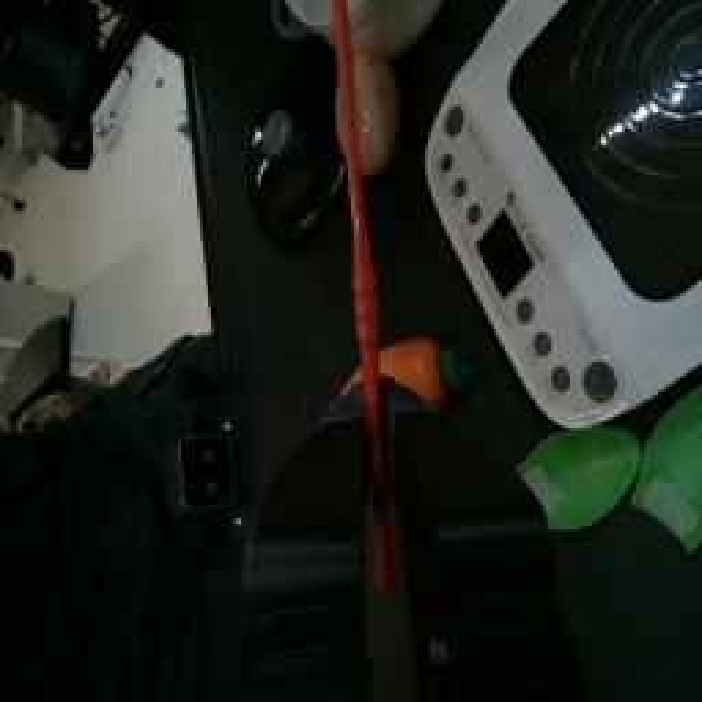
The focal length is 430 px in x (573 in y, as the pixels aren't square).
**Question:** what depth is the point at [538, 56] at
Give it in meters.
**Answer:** ~0.204 meters.

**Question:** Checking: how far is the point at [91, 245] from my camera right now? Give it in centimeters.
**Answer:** ~214.4 centimeters.

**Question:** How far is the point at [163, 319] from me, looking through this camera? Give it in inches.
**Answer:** ~65.4 inches.

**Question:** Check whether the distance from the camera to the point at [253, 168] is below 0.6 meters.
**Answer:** Yes.

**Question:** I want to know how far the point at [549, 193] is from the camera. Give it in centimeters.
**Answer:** ~19.4 centimeters.

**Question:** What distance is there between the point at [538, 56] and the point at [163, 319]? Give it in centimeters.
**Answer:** ~167.3 centimeters.

